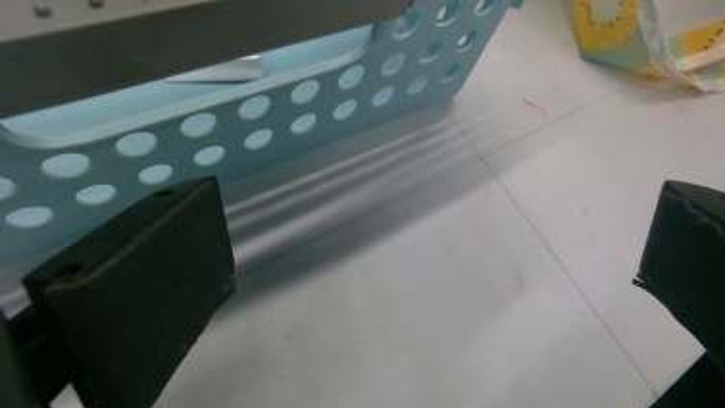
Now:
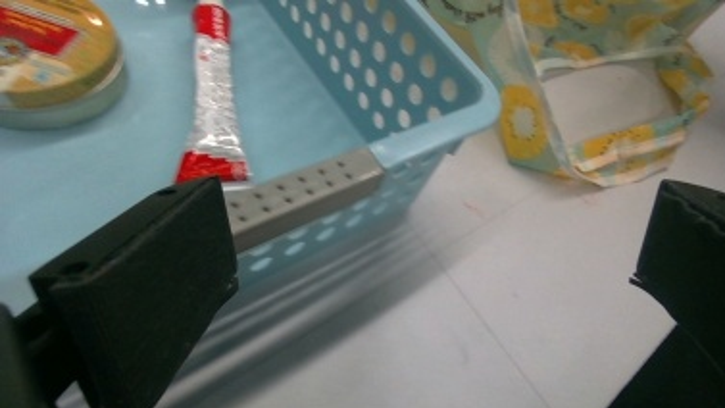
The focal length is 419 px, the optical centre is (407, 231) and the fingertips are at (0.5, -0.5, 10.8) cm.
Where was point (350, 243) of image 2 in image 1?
[378, 134]
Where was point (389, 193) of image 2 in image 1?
[430, 58]
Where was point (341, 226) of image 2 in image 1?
[365, 101]
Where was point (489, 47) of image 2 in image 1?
out of view
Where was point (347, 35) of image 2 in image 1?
out of view
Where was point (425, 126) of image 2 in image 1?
out of view
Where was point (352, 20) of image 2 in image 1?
out of view
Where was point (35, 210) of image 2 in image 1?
out of view
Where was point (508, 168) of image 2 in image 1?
[581, 63]
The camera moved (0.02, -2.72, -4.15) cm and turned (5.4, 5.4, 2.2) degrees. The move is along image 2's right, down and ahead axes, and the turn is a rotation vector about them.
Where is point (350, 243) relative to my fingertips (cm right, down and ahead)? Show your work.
Match in image 1: (378, 134)
Lens distortion: small
Without the rotation = (378, 134) rotated by (-5.4, -5.4, -2.2) degrees = (336, 176)
Disparity in y = 176 - 243 = -67 px
Pixels from centre = 176 - 231 = -55 px
Depth = (focal length * move down - pixels from centre * move ahead) / disparity = (419 * (-2.72) - (-55) * (-4.15)) / (-67) = (-1139.68 - 228.25) / (-67) = -1367.93 / (-67) = 20.4 cm
Right of the camera = (x - centre x) * depth / focal length = (350 - 407) * 20.4 / 419 = -2.8 cm
Down from the camera = (y - centre y) * depth / focal length = (243 - 231) * 20.4 / 419 = 0.6 cm
From the fingertips = (right, down, depth) - fingertips = (-2.8, 0.6, 20.4) - (0.5, -0.5, 10.8) = (-3.3, 1.1, 9.6) cm
If I closed now, would that point be between the fingertips? no
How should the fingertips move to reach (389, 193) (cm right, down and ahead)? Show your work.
Match in image 1: (430, 58)
Lens distortion: small
Without the rotation = (430, 58) rotated by (-5.4, -5.4, -2.2) degrees = (385, 103)
Disparity in y = 103 - 193 = -90 px
Pixels from centre = 103 - 231 = -128 px
Depth = (focal length * move down - pixels from centre * move ahead) / disparity = (419 * (-2.72) - (-128) * (-4.15)) / (-90) = (-1139.68 - 531.2) / (-90) = -1670.88 / (-90) = 18.6 cm
Right of the camera = (x - centre x) * depth / focal length = (389 - 407) * 18.6 / 419 = -0.8 cm
Down from the camera = (y - centre y) * depth / focal length = (193 - 231) * 18.6 / 419 = -1.7 cm
From the fingertips = (right, down, depth) - fingertips = (-0.8, -1.7, 18.6) - (0.5, -0.5, 10.8) = (-1.3, -1.2, 7.8) cm
If I closed now, would that point be between the fingertips? no
